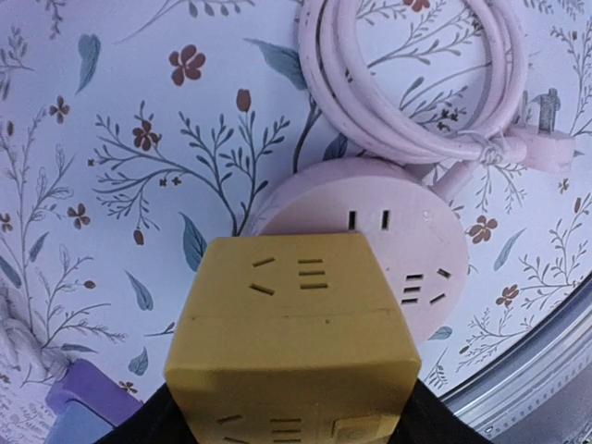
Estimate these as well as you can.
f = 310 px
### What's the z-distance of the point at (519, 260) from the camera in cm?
About 16.3 cm.

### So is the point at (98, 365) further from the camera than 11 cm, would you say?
Yes.

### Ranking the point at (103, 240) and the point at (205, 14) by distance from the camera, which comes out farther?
The point at (103, 240).

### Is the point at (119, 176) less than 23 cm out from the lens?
Yes.

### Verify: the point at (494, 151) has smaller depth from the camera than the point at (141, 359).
Yes.

